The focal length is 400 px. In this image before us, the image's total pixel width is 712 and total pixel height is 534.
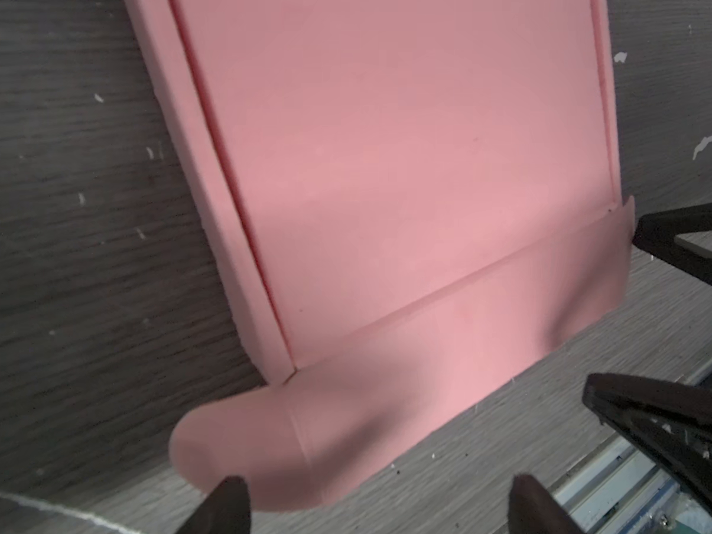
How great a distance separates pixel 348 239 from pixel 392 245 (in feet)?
0.04

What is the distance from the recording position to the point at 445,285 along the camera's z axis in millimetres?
116

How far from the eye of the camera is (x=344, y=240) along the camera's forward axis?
100 millimetres

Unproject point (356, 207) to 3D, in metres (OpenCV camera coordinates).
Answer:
(0.000, -0.014, 0.101)

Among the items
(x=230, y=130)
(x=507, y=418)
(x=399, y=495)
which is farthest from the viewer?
(x=507, y=418)

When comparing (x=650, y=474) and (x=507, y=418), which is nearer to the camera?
(x=507, y=418)

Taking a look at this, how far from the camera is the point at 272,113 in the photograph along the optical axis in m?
0.09

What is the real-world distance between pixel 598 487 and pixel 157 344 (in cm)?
26.4

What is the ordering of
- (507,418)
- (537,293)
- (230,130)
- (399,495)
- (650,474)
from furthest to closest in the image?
(650,474) → (507,418) → (399,495) → (537,293) → (230,130)

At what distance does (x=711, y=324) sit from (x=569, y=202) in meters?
0.27

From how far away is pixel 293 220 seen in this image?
0.09 m

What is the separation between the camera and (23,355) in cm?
10.7

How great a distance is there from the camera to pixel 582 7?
0.13 m

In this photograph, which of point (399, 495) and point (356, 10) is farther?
point (399, 495)

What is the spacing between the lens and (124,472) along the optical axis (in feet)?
0.39

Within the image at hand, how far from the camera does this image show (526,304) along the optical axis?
13.2cm

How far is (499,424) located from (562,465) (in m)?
0.06

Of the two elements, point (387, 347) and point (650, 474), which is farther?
point (650, 474)

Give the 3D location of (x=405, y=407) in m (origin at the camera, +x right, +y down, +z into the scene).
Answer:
(0.014, 0.038, 0.113)

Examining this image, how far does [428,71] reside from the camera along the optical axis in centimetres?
10.8

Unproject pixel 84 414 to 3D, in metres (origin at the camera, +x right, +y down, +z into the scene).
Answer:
(-0.076, 0.039, 0.114)

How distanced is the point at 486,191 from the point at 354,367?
0.06 m

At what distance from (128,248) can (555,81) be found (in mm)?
142
